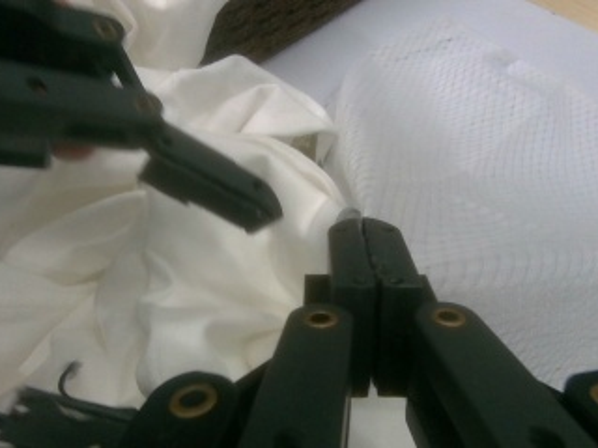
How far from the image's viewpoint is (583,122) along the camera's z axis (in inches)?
10.94

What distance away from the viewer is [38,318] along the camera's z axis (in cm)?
21.2

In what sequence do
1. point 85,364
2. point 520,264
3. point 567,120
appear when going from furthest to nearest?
point 567,120
point 520,264
point 85,364

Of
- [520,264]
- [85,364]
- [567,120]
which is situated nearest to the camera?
[85,364]

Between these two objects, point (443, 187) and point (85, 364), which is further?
point (443, 187)

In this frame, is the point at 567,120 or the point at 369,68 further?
the point at 369,68

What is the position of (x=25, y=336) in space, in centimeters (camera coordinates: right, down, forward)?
(-13.6, 5.7, 21.0)

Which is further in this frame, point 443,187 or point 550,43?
point 550,43

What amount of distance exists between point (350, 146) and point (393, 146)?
0.030m

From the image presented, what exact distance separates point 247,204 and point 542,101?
0.282 metres

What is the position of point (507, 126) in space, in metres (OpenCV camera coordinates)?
(0.150, -0.070, 0.282)

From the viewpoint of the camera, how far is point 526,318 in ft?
0.707

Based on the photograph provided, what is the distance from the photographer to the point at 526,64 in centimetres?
31.0

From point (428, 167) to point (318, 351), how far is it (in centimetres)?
23.3

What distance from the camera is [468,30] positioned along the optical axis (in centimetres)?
33.5

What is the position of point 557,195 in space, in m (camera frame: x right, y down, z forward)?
(0.167, -0.019, 0.252)

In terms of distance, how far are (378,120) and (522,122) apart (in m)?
0.103

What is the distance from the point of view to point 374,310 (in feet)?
0.253

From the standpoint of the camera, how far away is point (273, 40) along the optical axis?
0.326 metres

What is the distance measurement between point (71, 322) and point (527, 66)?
14.09 inches

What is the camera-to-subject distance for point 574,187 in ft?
0.830

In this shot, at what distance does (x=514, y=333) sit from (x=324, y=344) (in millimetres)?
192

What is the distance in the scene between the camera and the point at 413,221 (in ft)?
0.821
